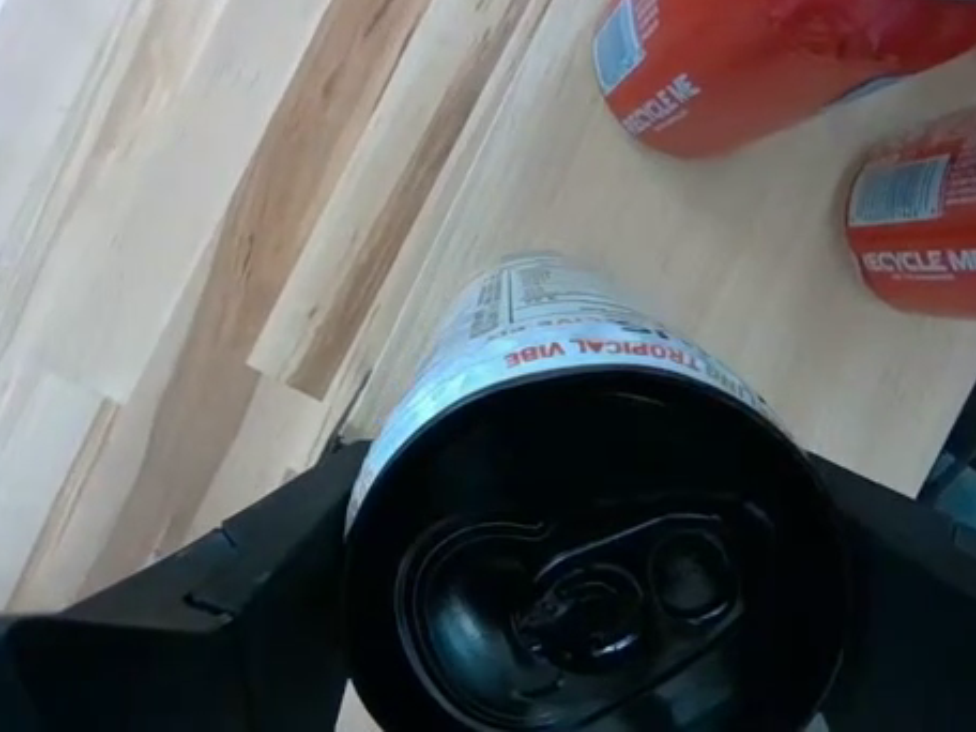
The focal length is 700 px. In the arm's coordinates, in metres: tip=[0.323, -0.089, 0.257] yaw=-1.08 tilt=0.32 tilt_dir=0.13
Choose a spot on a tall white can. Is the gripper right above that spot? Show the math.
Tall white can: at (555, 334)
Where the gripper would land: (569, 473)
Gap right in the image ≈ -0.007 m
Gap up in the image ≈ 0.022 m
Image right, in the arm's axes = (cos(yaw), sin(yaw)) = (cos(-1.08), sin(-1.08)) = (0.471, -0.882)
Image up, in the arm's axes = (-sin(yaw), cos(yaw)) = (0.882, 0.471)
Move = gap right · image right + gap up · image up = -0.007 · (0.471, -0.882) + 0.022 · (0.882, 0.471) = (0.016, 0.017) m
New position = tip + move = (0.323, -0.089) + (0.016, 0.017) = (0.339, -0.072) m
Distance to move = √(0.016² + 0.017²) = 0.023 m
Lined up (within 0.02 m)? 0.023 ≥ 0.02, so no
